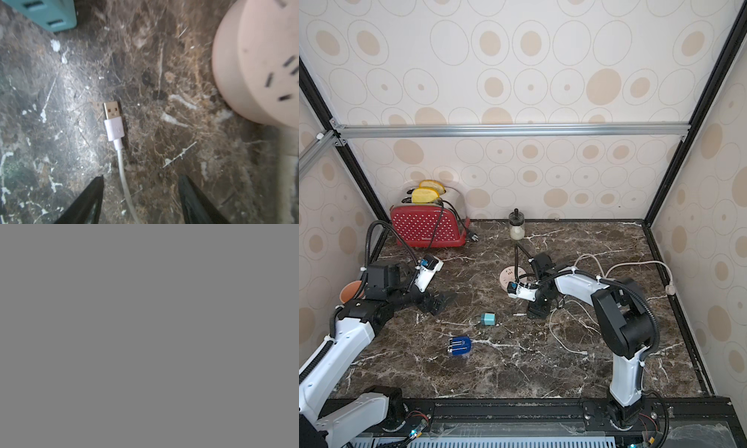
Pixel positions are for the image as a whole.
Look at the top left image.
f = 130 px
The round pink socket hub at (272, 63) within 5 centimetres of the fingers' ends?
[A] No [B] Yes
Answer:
A
